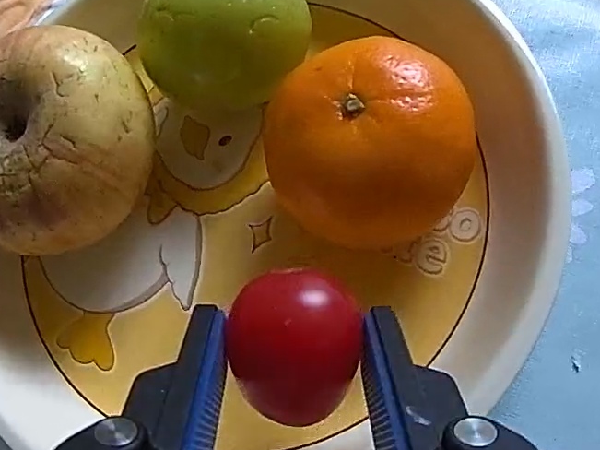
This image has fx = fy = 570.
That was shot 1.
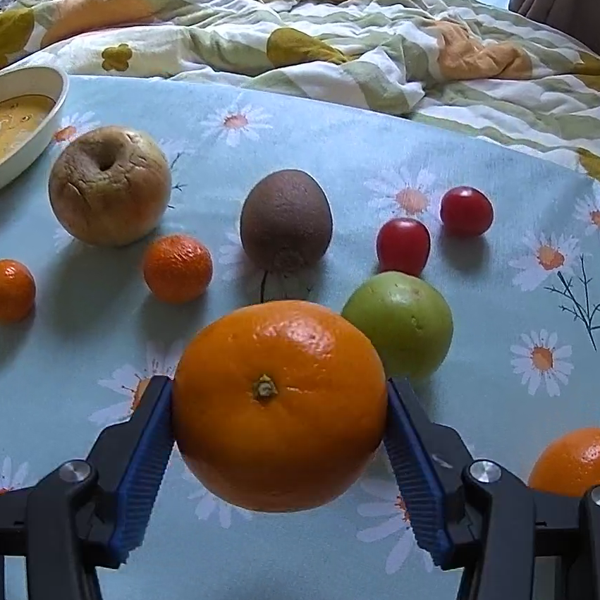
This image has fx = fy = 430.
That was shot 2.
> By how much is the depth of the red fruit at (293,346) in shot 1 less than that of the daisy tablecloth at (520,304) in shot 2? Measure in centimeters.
11.0 cm
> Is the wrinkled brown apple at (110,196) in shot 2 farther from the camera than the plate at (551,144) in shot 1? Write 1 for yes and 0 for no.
1
